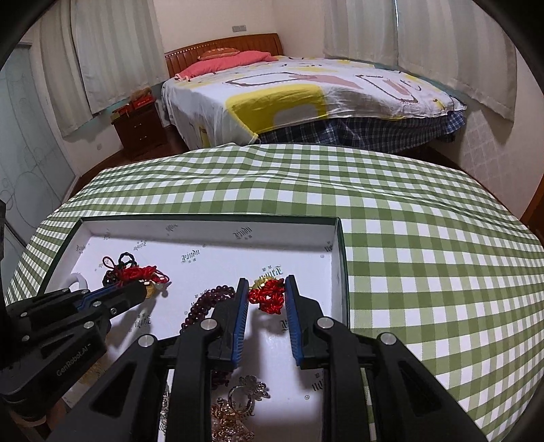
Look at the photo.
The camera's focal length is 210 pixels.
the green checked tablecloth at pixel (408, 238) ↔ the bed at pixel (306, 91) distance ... 36 cm
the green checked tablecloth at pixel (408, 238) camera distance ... 16 cm
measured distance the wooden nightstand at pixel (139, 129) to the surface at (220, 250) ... 203 cm
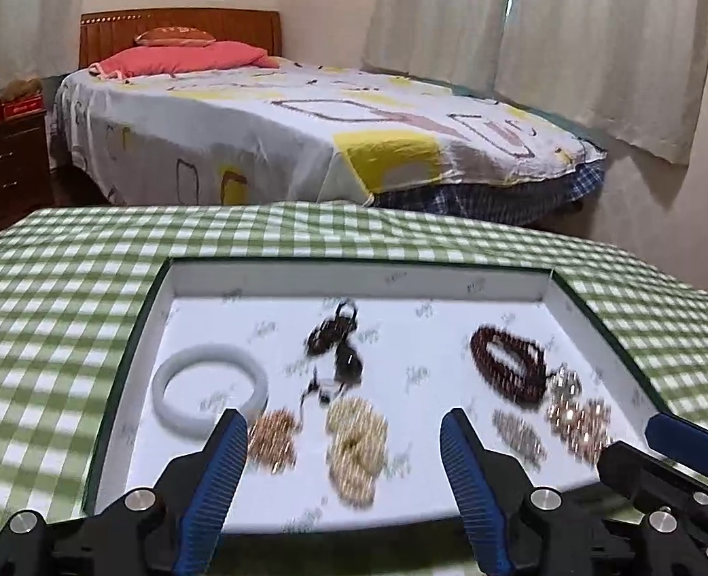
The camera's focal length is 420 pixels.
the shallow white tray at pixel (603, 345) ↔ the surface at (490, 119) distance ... 106 cm
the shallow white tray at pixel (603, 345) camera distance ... 28 cm
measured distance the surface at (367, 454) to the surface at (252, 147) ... 55 cm
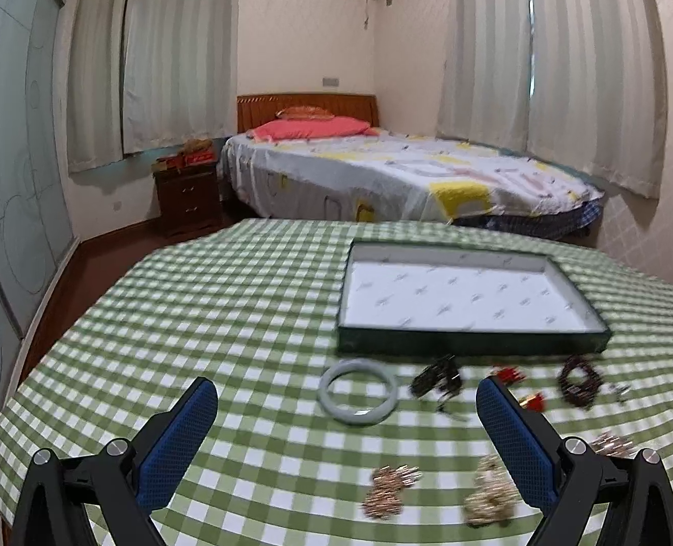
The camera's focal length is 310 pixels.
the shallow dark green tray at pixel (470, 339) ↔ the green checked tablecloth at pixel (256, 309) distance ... 25 cm
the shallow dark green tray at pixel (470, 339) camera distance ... 28 cm
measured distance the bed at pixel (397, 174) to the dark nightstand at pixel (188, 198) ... 169 cm
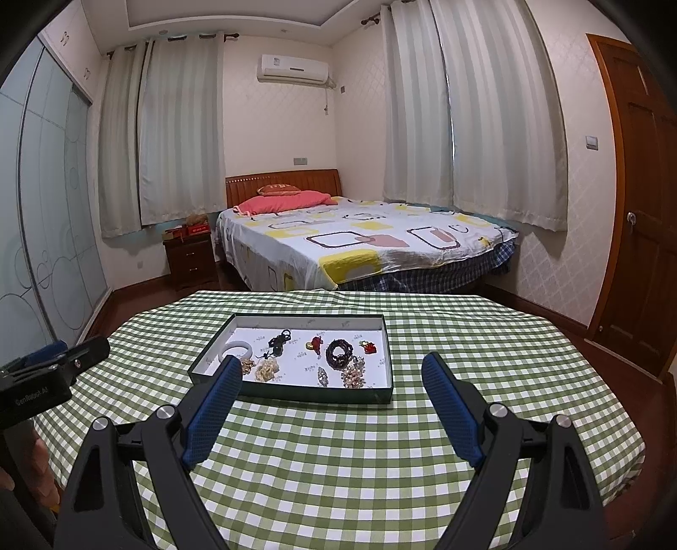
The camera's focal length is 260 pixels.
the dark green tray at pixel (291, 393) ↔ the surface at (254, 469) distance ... 13 cm
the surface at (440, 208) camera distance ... 186 cm
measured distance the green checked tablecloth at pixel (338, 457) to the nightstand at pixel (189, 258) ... 226 cm
